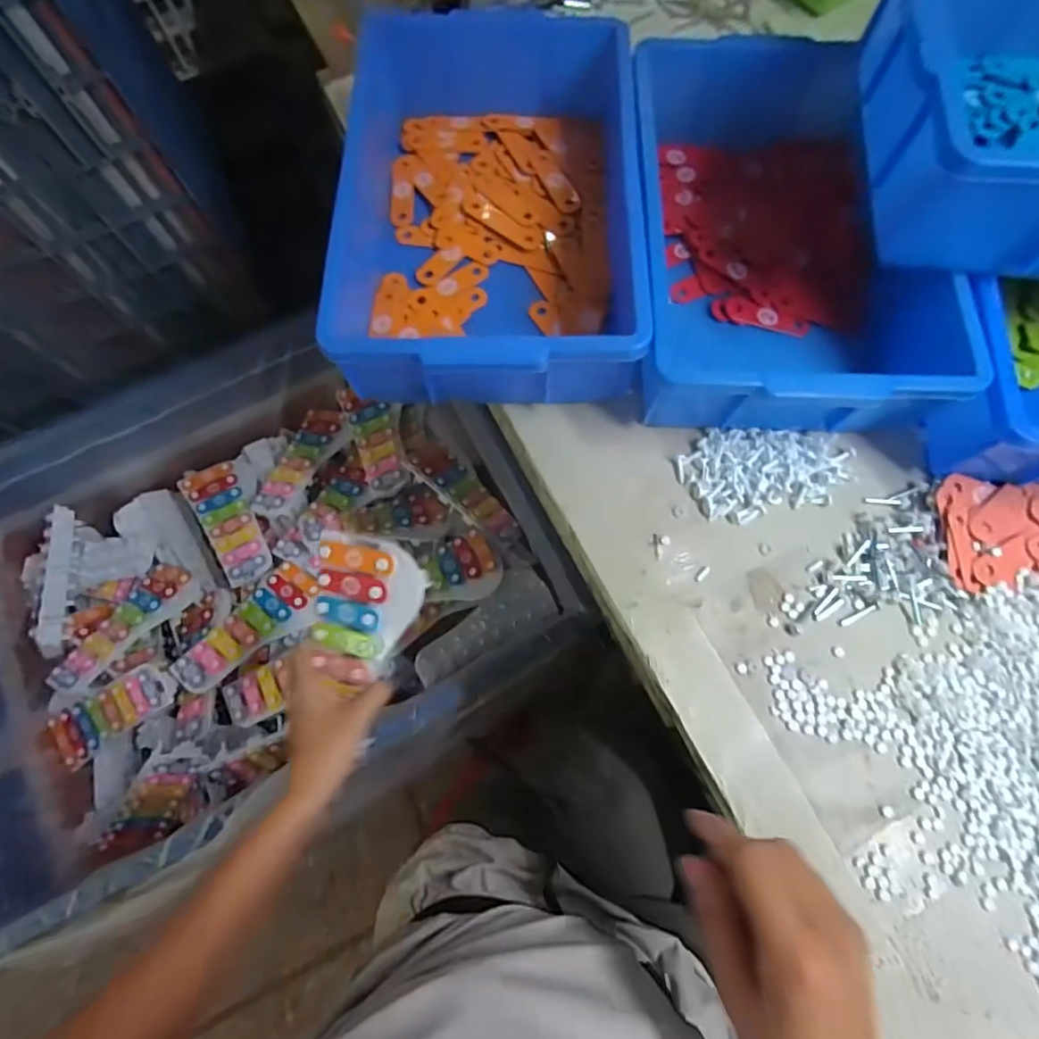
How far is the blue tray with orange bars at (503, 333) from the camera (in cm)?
47.0
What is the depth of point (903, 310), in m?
0.41
